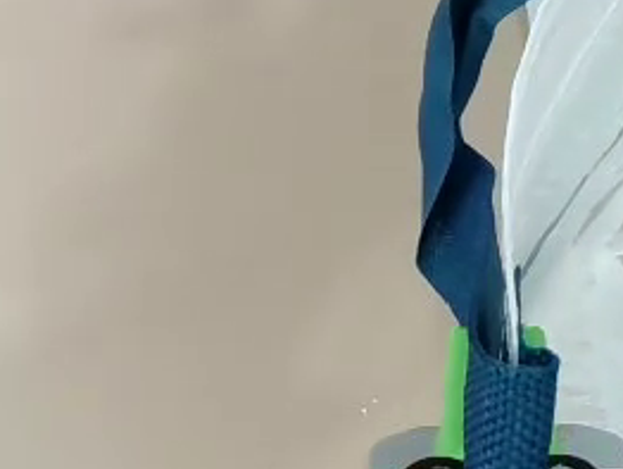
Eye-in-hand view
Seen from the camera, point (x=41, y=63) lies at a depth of 0.367 metres.
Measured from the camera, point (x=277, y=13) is 0.351 metres away.
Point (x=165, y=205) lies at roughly 0.381 metres from the camera.
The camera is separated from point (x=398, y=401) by 0.397 metres.
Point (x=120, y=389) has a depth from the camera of 0.411 metres.
